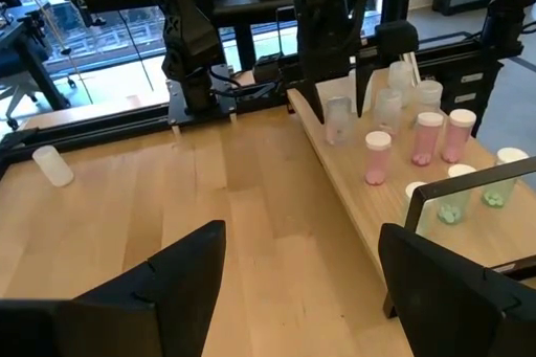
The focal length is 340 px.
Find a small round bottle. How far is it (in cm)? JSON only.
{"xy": [378, 138], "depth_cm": 36.9}
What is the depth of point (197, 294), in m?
0.077
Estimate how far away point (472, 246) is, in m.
0.326
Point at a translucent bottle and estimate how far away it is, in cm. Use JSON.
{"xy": [429, 119], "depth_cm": 37.7}
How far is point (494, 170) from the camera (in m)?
0.212
